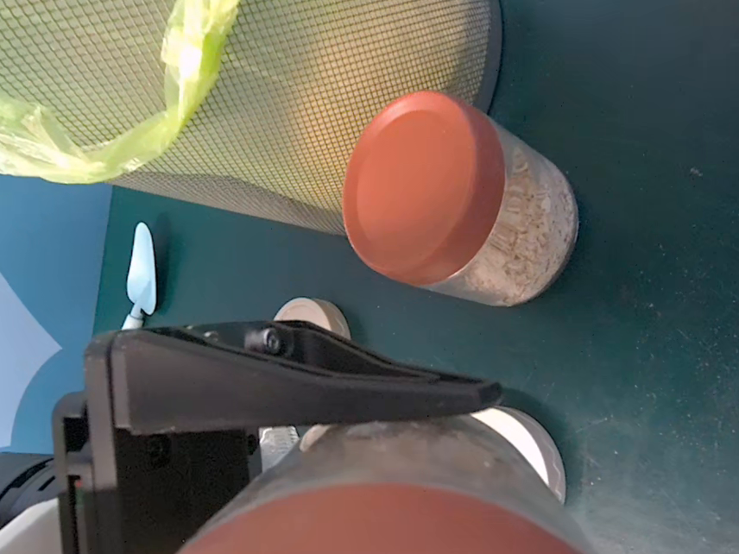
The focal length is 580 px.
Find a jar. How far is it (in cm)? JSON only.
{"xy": [460, 210], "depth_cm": 24.7}
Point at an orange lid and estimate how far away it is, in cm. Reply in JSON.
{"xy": [426, 167], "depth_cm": 26.1}
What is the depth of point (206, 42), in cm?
22.1
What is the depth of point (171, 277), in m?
0.629
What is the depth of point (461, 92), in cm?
35.0
